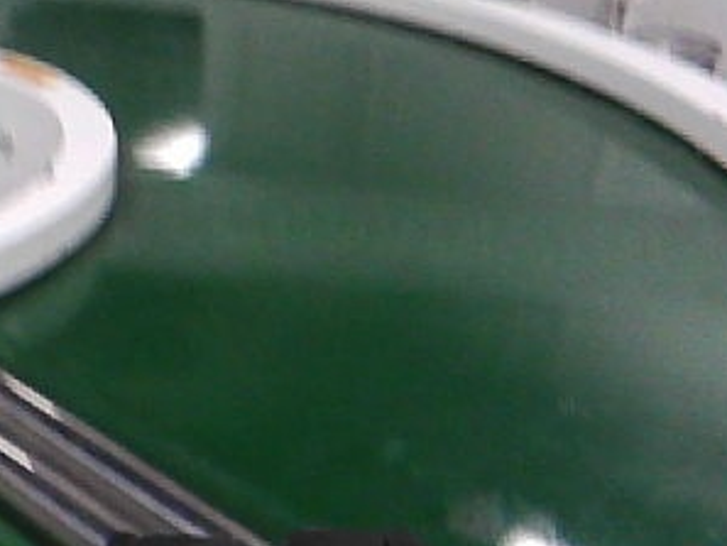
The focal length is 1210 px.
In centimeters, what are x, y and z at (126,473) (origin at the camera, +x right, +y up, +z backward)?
(-11.7, -10.0, -59.0)

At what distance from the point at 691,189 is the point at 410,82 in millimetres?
320

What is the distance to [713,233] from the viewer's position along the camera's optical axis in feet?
2.933

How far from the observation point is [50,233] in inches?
30.21

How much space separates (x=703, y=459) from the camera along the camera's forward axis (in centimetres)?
63.5

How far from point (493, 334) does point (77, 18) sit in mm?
778

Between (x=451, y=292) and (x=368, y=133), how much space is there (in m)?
0.300

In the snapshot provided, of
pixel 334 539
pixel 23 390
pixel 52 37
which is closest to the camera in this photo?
pixel 334 539

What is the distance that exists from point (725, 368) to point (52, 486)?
0.389m

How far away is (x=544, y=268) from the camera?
0.828m

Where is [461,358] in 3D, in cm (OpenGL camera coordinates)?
(5.6, -5.0, -71.0)

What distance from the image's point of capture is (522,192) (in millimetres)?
946

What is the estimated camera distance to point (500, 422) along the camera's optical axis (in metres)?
0.652

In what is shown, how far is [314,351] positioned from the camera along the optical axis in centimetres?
70.8

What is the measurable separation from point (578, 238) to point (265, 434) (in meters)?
0.338

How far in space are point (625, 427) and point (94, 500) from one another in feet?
0.926

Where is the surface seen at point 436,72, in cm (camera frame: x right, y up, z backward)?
(7.2, 19.9, -121.8)

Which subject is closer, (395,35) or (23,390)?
(23,390)

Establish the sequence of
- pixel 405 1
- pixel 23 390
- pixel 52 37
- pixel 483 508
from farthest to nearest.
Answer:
pixel 405 1
pixel 52 37
pixel 23 390
pixel 483 508

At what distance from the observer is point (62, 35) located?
4.159 ft

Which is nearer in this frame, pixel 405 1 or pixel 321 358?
pixel 321 358

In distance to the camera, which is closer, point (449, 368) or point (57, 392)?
point (57, 392)

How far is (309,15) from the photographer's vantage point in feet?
4.539
